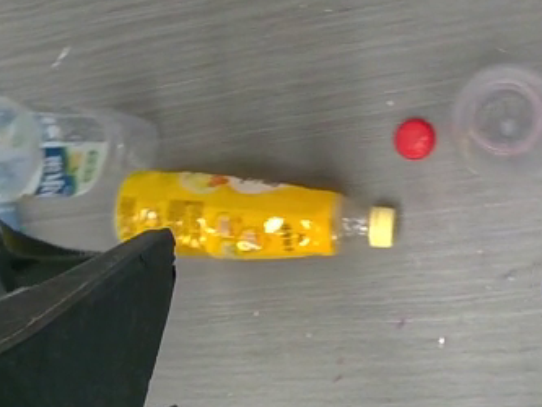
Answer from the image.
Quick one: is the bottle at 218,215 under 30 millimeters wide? No.
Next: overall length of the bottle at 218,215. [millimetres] 215
